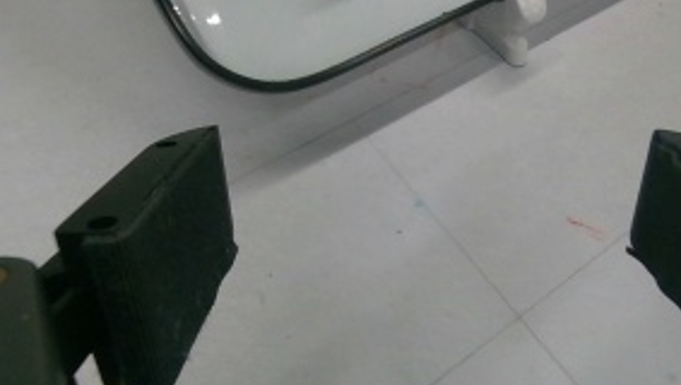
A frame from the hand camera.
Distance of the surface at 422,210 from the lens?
18 cm

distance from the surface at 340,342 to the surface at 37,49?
17 cm

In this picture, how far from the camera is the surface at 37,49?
22 cm

